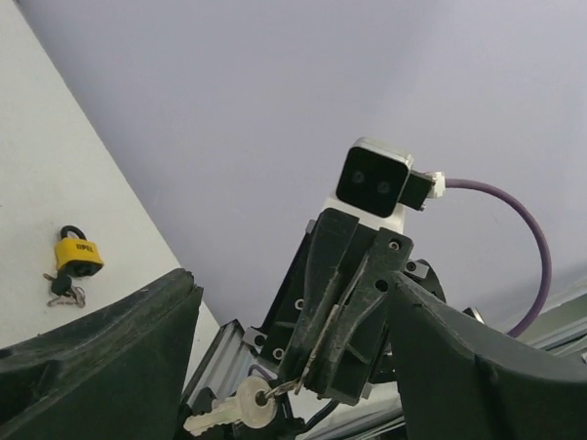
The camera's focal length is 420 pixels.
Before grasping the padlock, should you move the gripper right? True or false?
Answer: false
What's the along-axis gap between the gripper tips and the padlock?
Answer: About 194 mm along the axis.
